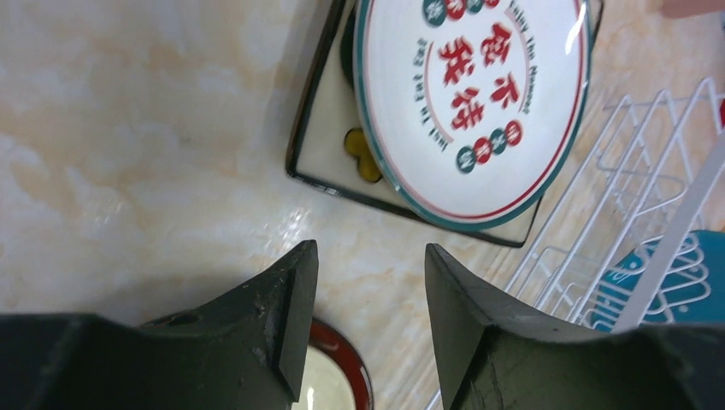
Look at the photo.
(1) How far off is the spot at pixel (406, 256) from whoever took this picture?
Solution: About 262 millimeters
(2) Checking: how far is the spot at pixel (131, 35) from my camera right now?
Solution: About 156 millimeters
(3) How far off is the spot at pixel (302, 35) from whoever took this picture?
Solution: About 193 millimeters
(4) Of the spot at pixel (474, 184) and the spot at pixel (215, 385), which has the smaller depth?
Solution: The spot at pixel (215, 385)
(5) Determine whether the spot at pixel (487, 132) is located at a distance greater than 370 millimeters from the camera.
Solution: No
